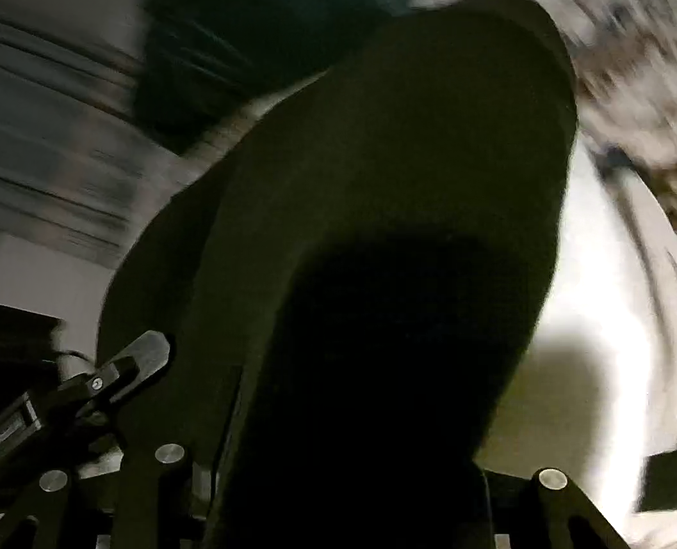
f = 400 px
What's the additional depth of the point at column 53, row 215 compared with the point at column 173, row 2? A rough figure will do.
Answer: approx. 55 centimeters
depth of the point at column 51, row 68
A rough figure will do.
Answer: approx. 109 centimeters
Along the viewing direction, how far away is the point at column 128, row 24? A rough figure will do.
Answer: approx. 110 centimeters
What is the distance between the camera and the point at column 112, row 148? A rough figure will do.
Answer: approx. 129 centimeters
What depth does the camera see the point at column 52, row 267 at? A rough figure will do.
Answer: approx. 115 centimeters
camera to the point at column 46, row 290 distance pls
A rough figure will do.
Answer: approx. 112 centimeters
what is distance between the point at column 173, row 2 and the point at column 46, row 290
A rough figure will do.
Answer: approx. 108 centimeters
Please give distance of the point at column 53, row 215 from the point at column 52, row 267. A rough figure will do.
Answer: approx. 19 centimeters
